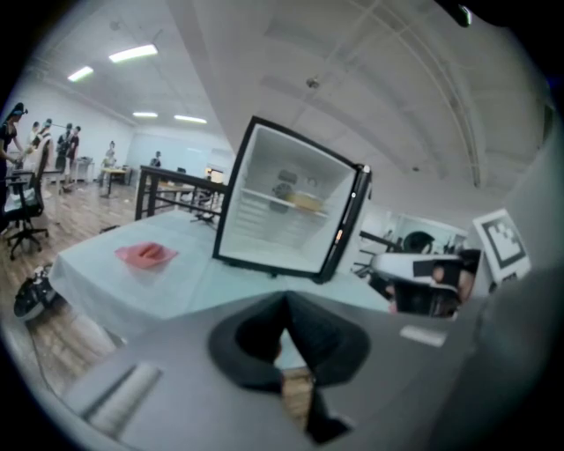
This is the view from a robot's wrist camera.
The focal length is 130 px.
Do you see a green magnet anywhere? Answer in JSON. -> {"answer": false}
